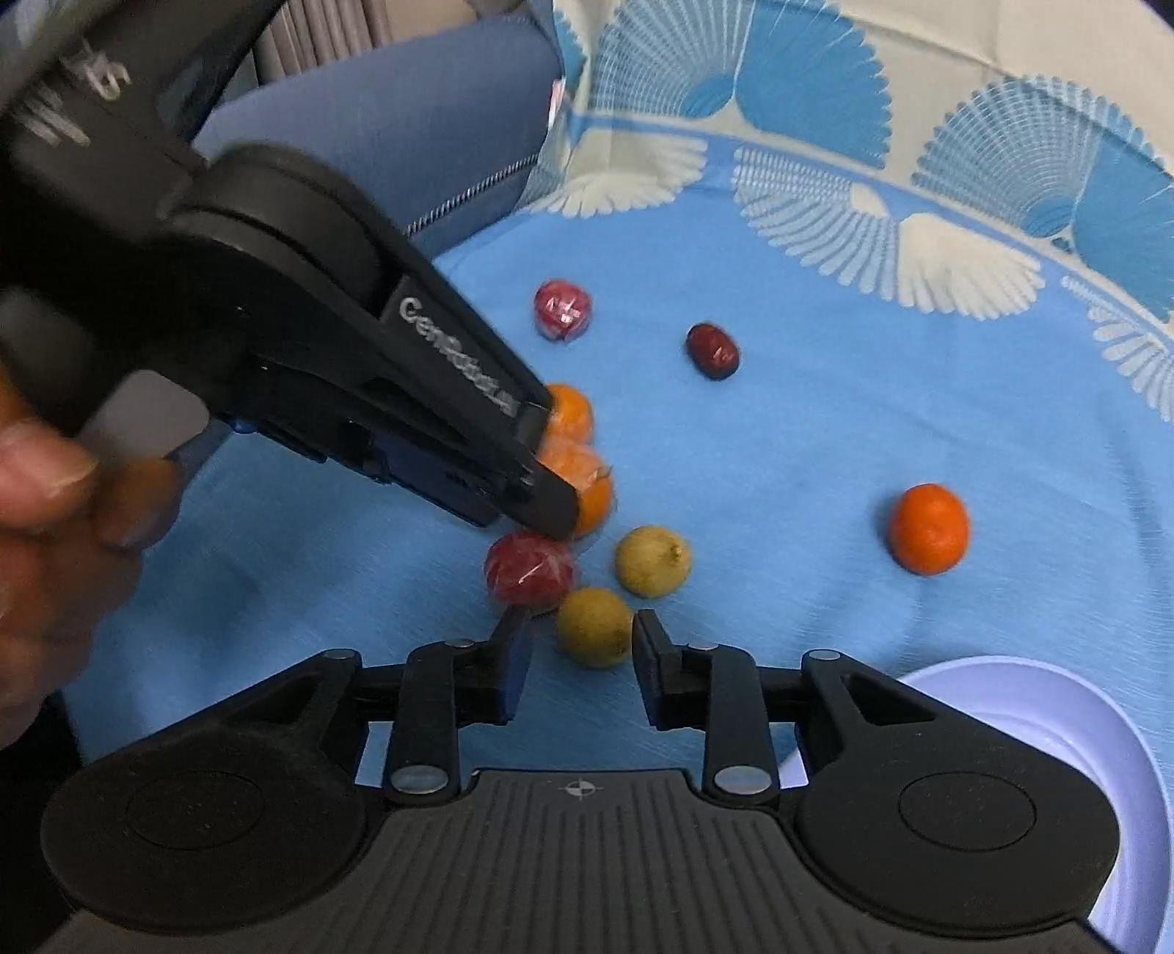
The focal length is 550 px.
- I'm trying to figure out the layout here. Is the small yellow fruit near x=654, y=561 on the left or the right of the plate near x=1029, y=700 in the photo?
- Left
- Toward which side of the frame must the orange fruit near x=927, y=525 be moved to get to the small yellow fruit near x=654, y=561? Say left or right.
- Left
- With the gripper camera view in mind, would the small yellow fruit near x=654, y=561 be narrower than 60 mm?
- Yes
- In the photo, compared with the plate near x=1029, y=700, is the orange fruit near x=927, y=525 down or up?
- Up
